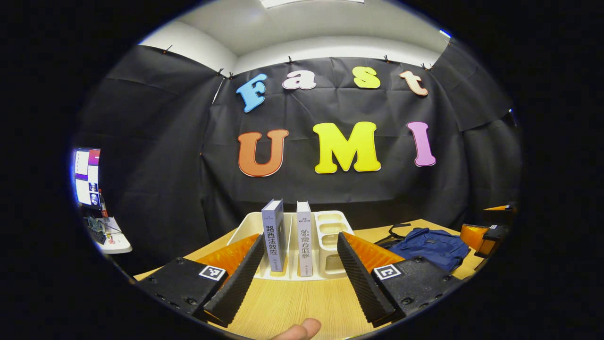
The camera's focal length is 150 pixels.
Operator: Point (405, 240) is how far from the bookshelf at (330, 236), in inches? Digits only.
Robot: 10.8
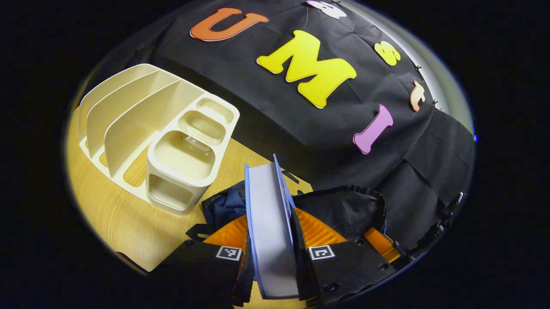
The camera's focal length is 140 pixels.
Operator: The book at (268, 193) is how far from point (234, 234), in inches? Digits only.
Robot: 2.1
